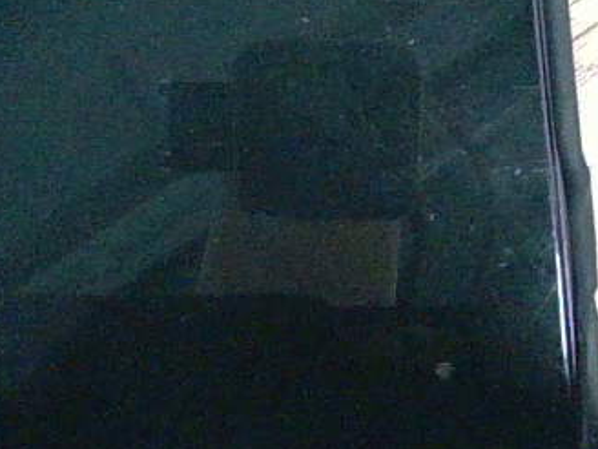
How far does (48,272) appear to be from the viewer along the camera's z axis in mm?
84

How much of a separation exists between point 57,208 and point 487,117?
0.05 m

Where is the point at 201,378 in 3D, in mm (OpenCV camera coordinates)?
(-12, 18, 85)

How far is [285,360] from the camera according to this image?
0.08m

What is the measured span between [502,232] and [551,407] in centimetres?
2.2

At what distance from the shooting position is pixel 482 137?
0.08m

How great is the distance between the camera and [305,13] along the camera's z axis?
0.262ft

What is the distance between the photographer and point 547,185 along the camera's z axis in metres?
0.08

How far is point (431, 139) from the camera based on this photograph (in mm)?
82

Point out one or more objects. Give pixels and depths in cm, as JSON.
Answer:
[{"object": "black case", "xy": [263, 177], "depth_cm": 8.2}]

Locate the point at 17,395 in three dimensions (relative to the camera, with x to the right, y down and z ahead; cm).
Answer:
(-3.4, 2.0, 8.5)

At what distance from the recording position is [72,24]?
0.264 feet

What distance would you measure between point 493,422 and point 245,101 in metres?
0.05

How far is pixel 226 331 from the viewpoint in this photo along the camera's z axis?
0.276ft

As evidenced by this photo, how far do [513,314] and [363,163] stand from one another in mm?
25
